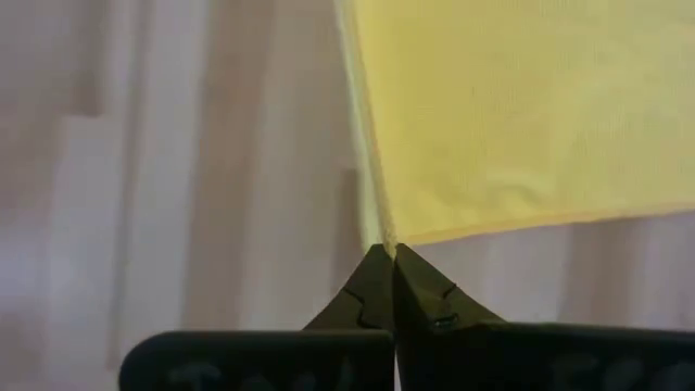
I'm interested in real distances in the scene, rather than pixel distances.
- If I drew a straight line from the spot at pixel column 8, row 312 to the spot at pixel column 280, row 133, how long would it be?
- about 21.4 cm
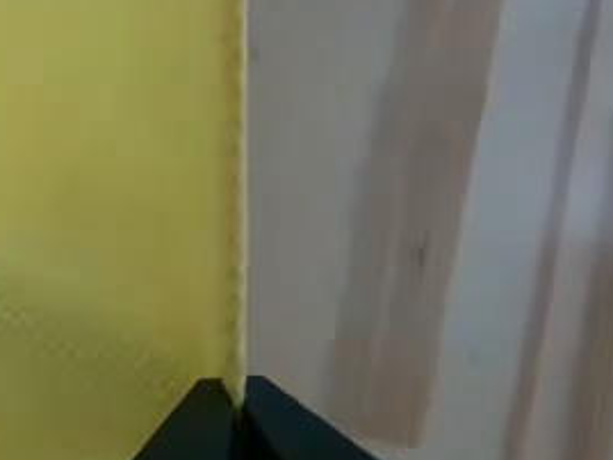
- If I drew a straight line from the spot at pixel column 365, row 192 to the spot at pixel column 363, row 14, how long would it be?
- about 5.3 cm
